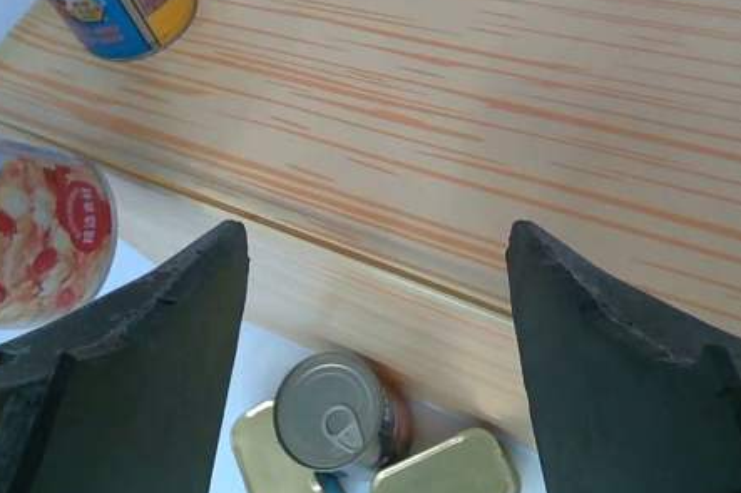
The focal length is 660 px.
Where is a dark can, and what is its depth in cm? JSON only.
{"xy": [342, 418], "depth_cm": 42.1}
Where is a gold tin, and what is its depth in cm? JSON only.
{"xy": [462, 482], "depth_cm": 43.6}
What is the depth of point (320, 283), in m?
0.306
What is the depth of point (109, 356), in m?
0.075
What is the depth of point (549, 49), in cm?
27.6
